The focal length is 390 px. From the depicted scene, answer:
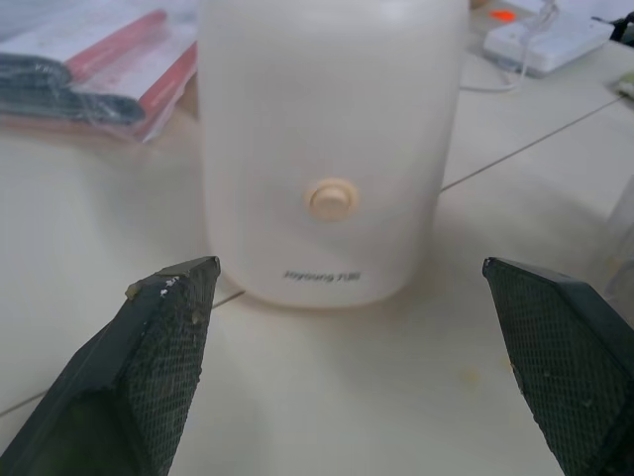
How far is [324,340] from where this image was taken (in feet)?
0.71

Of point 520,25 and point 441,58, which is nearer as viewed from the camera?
point 441,58

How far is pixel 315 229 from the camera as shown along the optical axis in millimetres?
183

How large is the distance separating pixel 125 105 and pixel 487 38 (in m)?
0.44

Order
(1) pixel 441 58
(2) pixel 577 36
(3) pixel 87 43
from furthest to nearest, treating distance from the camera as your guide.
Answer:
(2) pixel 577 36 > (3) pixel 87 43 > (1) pixel 441 58

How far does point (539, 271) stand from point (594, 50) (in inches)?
23.43

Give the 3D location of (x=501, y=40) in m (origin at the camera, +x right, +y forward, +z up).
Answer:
(0.229, 0.478, 0.246)

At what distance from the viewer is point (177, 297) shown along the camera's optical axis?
0.07 meters

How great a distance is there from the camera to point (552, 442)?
0.236 feet

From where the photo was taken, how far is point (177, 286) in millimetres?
74

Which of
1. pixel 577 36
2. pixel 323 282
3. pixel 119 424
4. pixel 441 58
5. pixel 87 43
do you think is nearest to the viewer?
pixel 119 424

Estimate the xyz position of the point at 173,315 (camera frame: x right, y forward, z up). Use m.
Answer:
(-0.026, 0.071, -0.014)

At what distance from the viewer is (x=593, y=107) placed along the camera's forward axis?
0.43 m

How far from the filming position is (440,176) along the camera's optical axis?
0.20 metres

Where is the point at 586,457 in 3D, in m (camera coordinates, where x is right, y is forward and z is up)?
(0.044, 0.063, -0.036)

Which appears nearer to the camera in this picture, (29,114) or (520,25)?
(29,114)

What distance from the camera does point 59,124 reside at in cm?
34.7

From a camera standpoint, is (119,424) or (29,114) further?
(29,114)

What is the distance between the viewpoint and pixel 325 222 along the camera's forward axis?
180 mm

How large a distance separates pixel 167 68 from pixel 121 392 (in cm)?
34.3

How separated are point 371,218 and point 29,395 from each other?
0.607ft

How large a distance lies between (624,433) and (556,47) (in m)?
0.54
